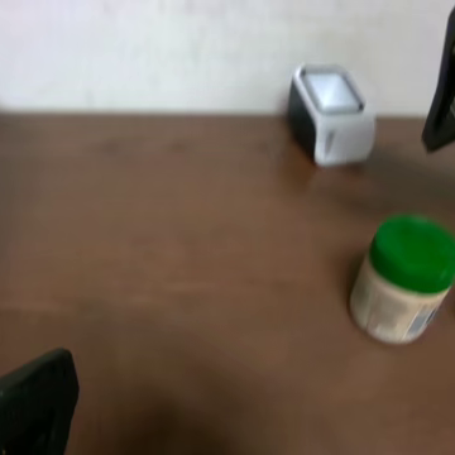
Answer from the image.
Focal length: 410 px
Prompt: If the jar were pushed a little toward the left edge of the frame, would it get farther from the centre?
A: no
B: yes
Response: A

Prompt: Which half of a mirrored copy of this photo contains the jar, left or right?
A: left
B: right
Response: A

